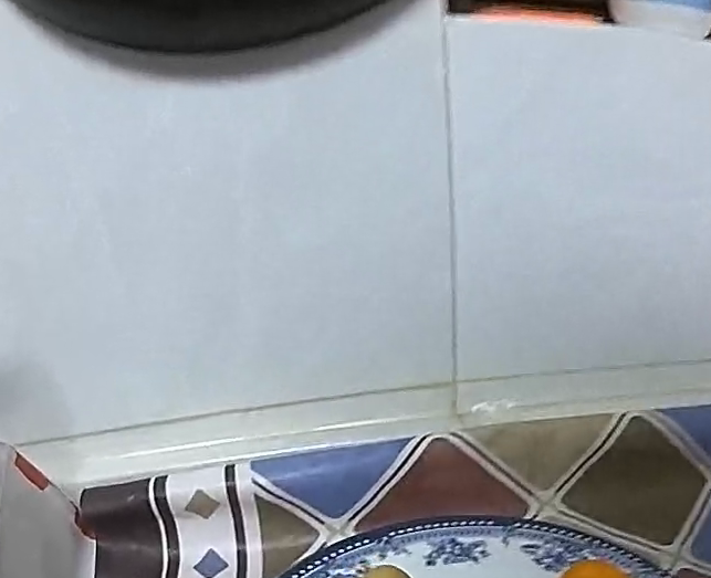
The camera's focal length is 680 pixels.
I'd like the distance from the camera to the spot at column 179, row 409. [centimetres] About 33.3 centimetres.
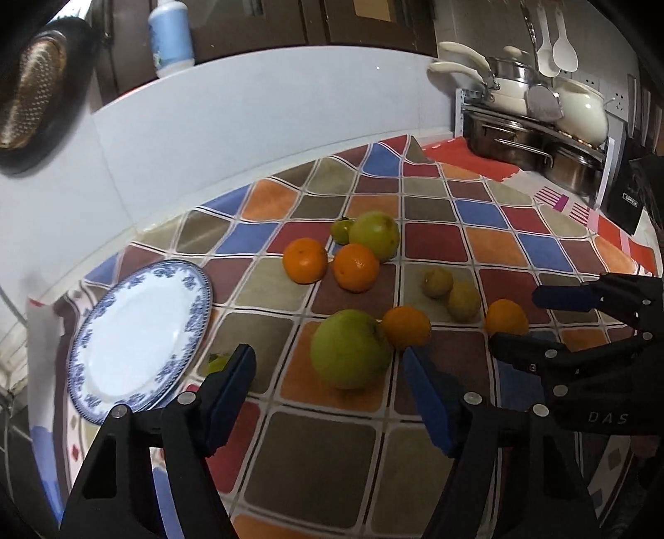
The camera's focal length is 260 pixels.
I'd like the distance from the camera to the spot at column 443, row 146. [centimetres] About 49.1 centimetres.
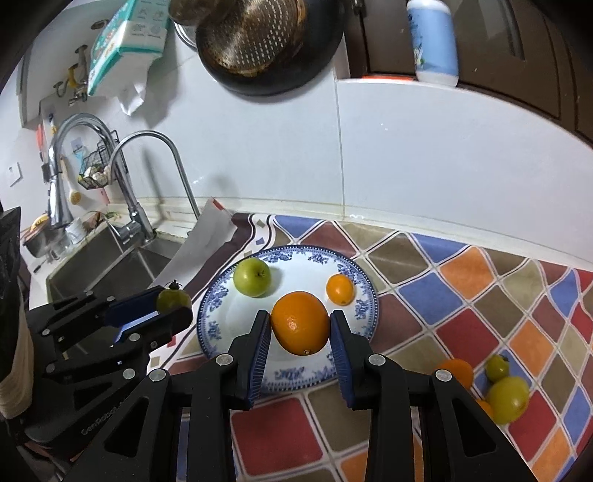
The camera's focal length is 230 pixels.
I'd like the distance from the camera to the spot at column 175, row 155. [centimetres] About 28.3 centimetres.
